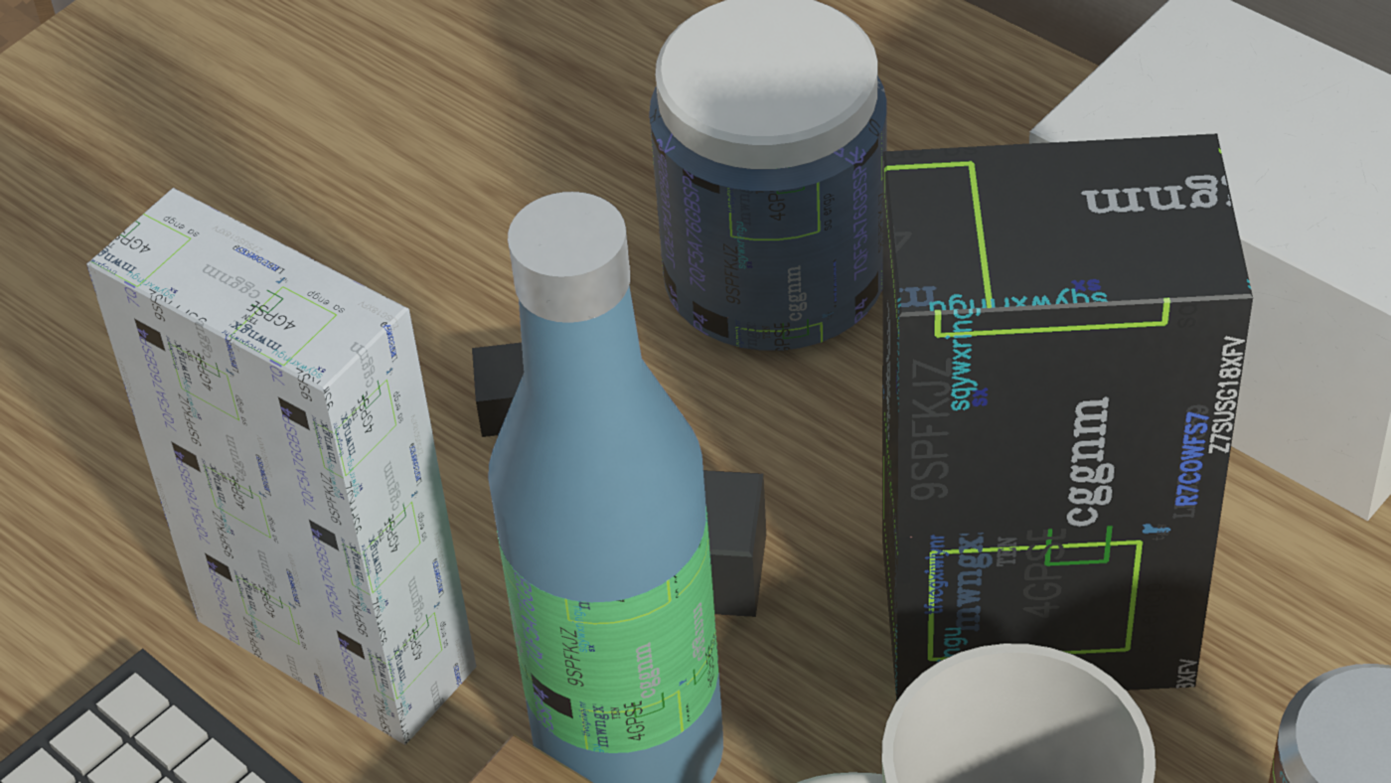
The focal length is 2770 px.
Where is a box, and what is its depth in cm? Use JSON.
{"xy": [290, 458], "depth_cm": 79.1}
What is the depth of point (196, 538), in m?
0.871
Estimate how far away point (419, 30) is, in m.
1.106
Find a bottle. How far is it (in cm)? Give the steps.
Location: (602, 518)
Endpoints: (492, 499), (703, 482)
Apparent size = √((703 − 492)² + (499 − 482)²) = 212 px
Actual size ≈ 5.9 cm
Distance from the camera = focal length × actual size / apparent size = 2770 × 5.9 / 212 = 77.1 cm
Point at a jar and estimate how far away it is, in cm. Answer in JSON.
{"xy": [769, 172], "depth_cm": 91.5}
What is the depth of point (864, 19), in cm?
109.7
